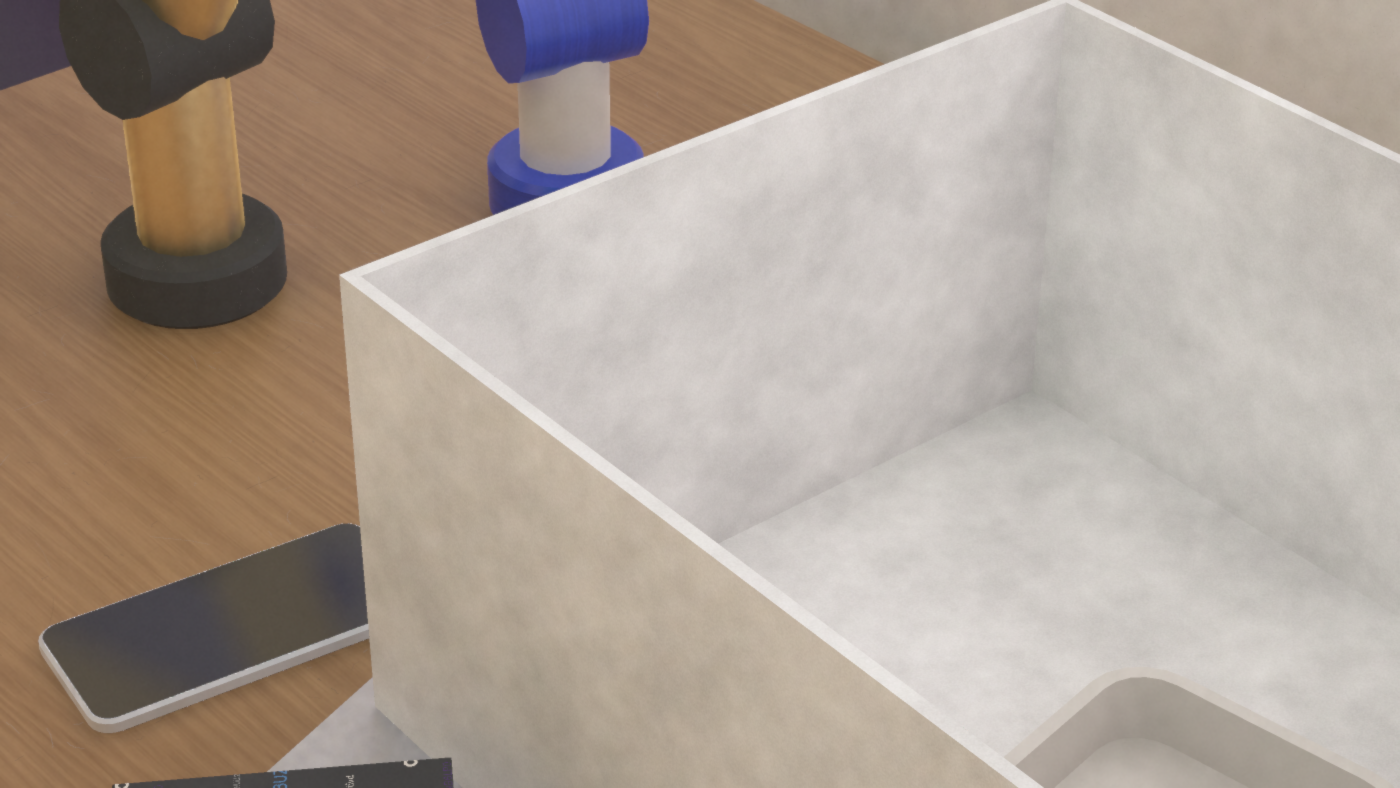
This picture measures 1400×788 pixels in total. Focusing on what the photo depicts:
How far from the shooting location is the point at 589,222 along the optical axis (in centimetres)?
111.8

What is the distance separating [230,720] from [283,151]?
1.663ft

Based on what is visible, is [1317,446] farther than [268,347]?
No

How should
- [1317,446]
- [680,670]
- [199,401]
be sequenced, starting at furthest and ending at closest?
[199,401] > [1317,446] > [680,670]

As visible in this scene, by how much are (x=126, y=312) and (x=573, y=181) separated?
0.827 feet

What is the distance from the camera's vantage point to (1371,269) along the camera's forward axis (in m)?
1.16

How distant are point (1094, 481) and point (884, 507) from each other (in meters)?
0.10

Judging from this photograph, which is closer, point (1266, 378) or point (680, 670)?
point (680, 670)

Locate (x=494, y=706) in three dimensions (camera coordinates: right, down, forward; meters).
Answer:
(-0.082, 0.125, 1.080)

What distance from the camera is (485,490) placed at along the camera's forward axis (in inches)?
40.10

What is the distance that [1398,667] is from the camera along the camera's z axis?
3.921ft

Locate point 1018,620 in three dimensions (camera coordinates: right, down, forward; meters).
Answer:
(0.144, 0.102, 1.221)

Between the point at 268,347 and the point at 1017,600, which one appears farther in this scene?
the point at 268,347

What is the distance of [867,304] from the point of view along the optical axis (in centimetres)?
125.9

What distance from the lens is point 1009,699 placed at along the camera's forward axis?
1176 millimetres

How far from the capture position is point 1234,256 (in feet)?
4.02

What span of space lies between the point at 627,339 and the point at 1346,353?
0.32 meters

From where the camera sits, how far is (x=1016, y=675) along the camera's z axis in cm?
118.9

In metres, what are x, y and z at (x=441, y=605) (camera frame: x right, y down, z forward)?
(-0.104, 0.085, 1.085)

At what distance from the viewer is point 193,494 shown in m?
1.30

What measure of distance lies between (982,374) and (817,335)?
0.427 ft

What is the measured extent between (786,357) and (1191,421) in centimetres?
20.3

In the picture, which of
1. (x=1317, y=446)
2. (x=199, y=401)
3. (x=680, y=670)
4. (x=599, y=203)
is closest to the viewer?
(x=680, y=670)
